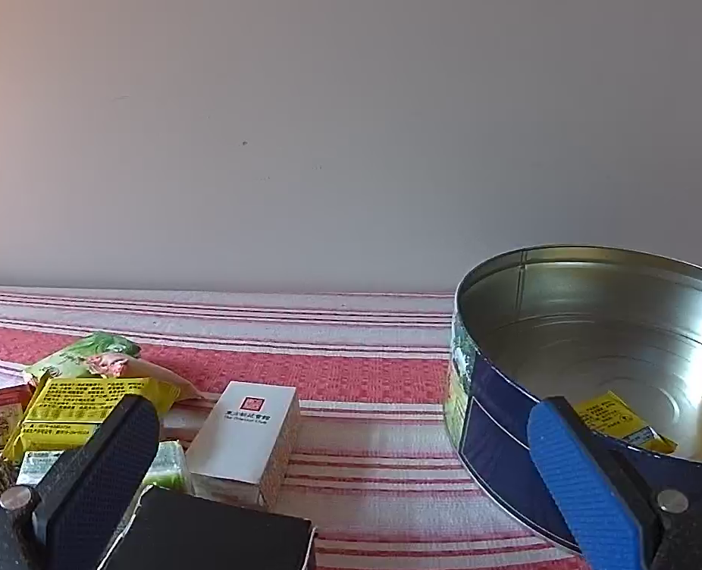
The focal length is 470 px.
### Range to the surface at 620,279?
Roughly 332 millimeters.

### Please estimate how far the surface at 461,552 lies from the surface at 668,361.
Around 226 millimeters, point to point.

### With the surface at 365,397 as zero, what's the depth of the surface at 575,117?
Looks like 74 millimeters.

